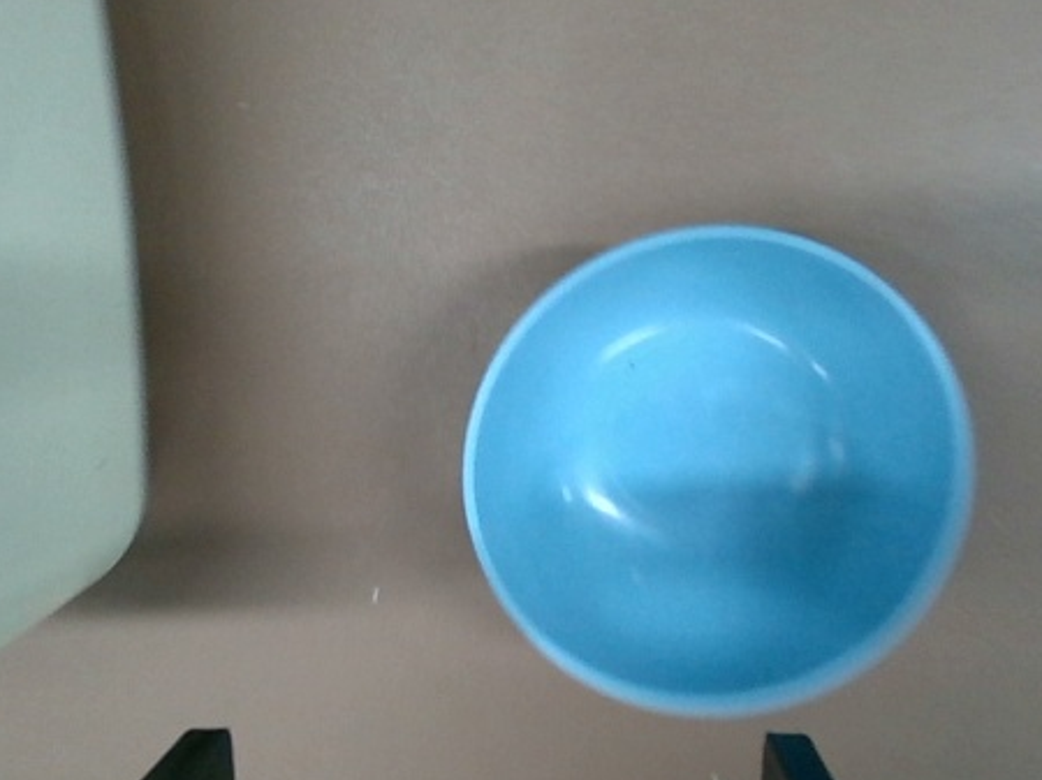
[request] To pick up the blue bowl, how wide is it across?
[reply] About 13.5 cm.
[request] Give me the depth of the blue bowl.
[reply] About 26.3 cm.
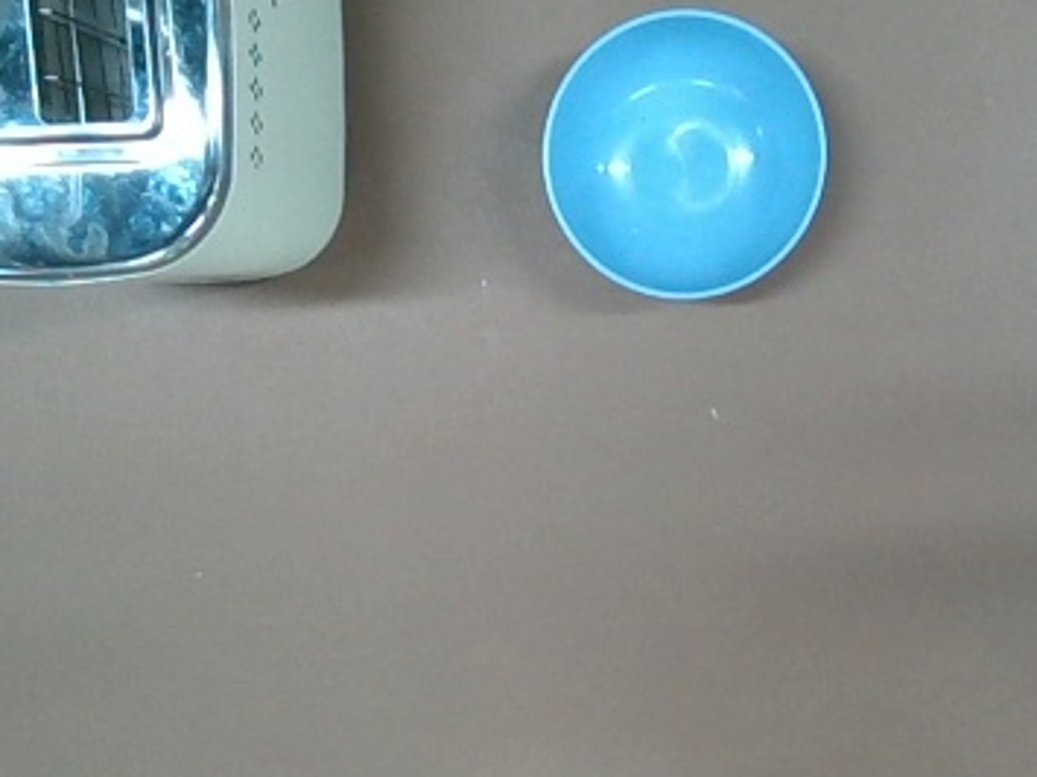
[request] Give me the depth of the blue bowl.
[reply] About 56.2 cm.
